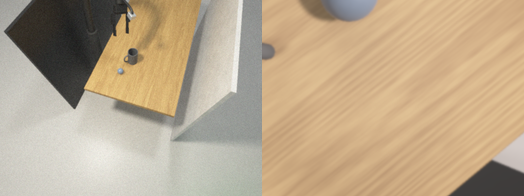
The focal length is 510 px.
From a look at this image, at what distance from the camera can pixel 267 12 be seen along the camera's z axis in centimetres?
36.9

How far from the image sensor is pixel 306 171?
394 millimetres

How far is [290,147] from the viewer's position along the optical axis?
15.23 inches

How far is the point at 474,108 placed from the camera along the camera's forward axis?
1.460 ft

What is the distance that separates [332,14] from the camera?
1.190 ft

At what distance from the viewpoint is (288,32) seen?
0.38 meters
